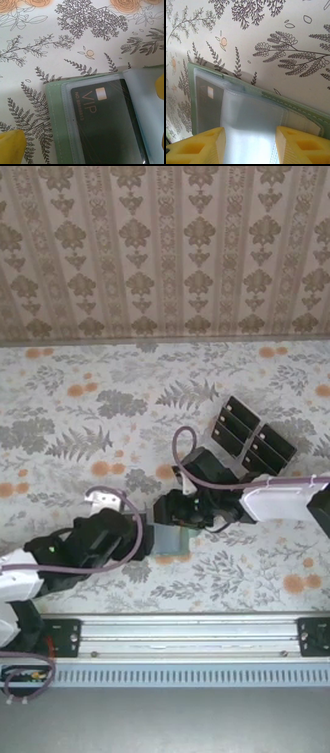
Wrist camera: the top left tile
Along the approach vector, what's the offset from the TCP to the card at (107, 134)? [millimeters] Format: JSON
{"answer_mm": 27}
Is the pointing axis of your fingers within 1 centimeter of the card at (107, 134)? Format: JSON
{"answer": false}
